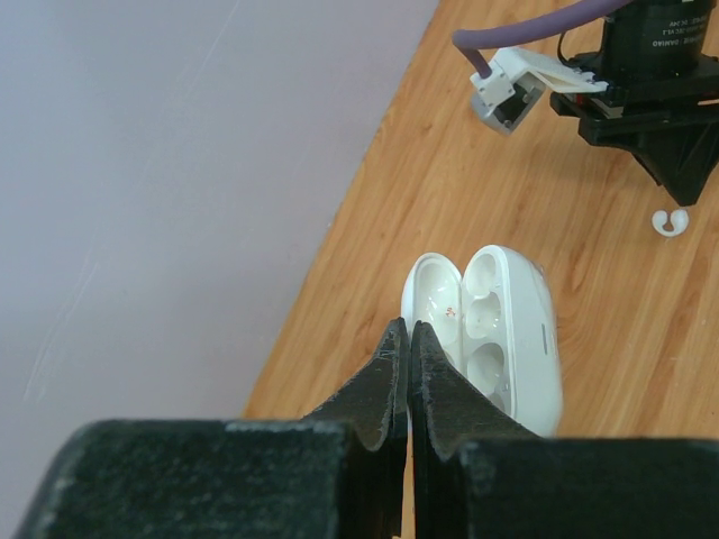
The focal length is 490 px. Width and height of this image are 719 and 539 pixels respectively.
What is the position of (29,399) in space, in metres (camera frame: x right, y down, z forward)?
(-0.306, 0.122, 0.488)

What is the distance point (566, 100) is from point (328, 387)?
1.296 feet

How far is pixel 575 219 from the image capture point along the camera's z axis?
441mm

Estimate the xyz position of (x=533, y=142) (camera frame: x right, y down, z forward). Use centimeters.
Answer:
(18.6, -13.7, 50.4)

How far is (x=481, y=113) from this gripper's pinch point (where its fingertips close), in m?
0.21

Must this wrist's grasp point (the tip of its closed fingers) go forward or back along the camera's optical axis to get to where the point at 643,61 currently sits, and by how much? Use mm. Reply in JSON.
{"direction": "forward", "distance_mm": 116}

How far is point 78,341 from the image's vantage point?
503 millimetres

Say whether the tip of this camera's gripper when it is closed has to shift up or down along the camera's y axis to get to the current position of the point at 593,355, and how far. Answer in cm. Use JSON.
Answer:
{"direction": "down", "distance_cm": 5.3}

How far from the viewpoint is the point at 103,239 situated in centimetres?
49.5

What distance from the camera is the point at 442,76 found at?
0.63 meters

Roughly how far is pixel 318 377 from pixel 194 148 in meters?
0.29

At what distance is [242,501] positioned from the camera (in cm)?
3.2

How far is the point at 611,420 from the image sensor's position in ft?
1.19

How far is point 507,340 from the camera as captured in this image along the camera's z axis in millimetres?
135

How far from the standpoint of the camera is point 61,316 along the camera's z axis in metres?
0.49

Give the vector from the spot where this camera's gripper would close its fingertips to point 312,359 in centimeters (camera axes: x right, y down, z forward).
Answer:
(-7.0, 9.1, 44.9)

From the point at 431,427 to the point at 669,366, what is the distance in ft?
1.18

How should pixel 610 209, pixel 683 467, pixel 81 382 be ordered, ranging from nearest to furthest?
pixel 683 467 < pixel 610 209 < pixel 81 382

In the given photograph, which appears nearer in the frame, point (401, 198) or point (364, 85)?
point (401, 198)

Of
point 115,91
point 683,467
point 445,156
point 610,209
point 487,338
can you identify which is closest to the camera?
point 683,467

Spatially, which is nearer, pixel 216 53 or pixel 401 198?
pixel 216 53

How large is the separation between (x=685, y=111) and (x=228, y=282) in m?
0.48

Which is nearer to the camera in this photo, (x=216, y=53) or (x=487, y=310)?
(x=487, y=310)

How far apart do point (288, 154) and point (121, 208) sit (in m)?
0.19

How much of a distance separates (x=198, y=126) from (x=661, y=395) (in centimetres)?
49.9

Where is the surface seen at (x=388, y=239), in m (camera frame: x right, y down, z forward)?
(0.036, -0.036, 0.588)

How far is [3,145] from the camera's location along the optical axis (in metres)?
0.43
